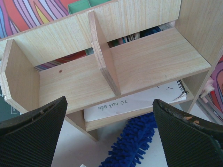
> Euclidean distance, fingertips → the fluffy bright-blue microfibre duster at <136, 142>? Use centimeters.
About 26.9 cm
